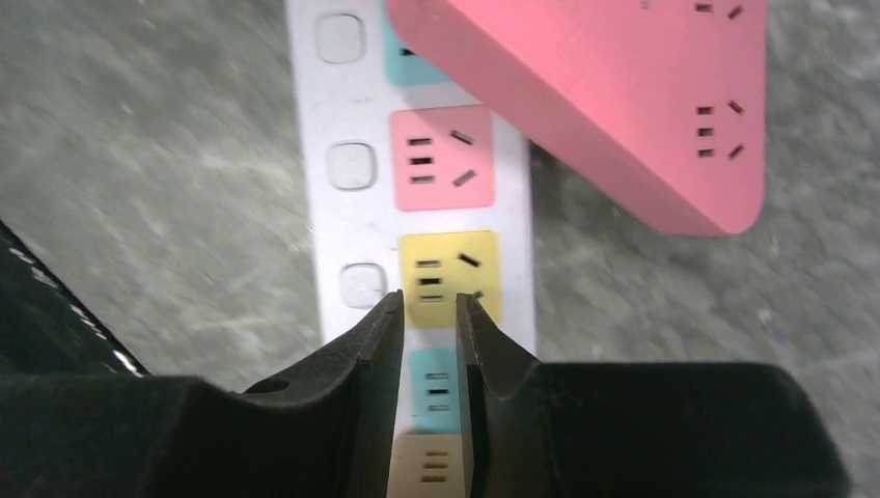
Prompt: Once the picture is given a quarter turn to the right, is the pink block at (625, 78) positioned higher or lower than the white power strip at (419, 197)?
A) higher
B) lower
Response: B)

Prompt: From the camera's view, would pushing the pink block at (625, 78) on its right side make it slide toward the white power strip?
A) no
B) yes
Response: B)

